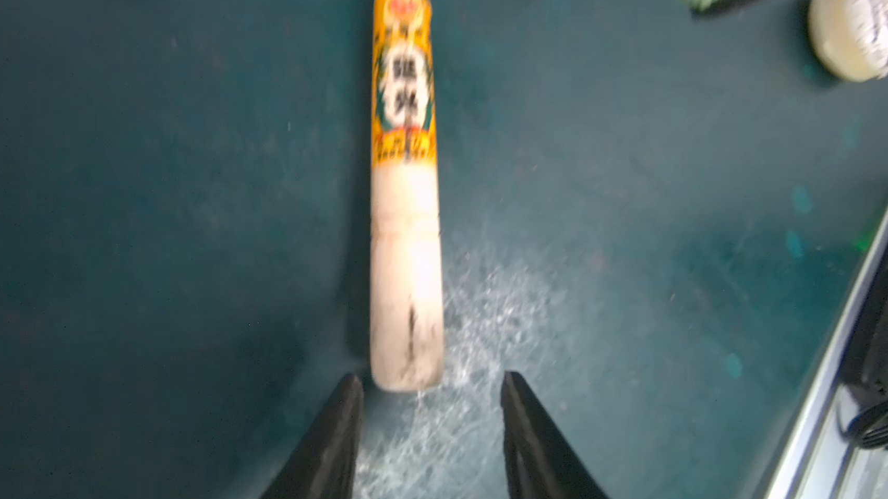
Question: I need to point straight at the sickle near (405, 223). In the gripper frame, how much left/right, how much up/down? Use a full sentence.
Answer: Aligning the claw with the sickle near (405, 223) in the tool frame takes 0.8 cm to the left and 3.4 cm up.

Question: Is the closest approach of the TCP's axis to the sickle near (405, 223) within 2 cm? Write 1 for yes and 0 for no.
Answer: 0

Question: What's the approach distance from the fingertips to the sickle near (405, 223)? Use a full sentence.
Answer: Projected onto the approach axis, the distance from the fingertips to the sickle near (405, 223) comes to 3.1 cm.

